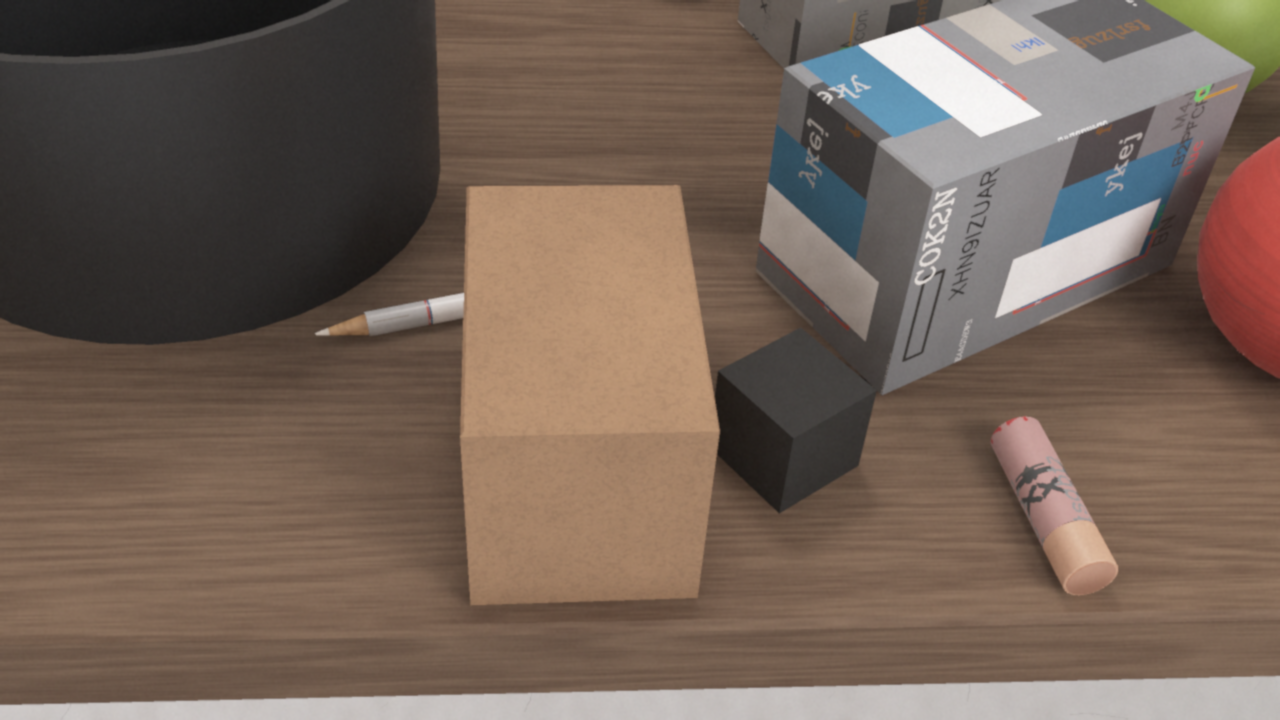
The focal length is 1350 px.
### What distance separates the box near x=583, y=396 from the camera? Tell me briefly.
It's about 29.8 centimetres away.

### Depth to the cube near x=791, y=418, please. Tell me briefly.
34.2 centimetres, roughly.

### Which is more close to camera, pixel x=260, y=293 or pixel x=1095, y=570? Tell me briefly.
I'd say pixel x=1095, y=570.

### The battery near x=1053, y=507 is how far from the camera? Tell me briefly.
Its depth is about 34.7 centimetres.

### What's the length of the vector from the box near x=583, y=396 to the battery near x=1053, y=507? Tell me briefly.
13.1 centimetres

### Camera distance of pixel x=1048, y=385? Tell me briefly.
It's 39.8 centimetres away.

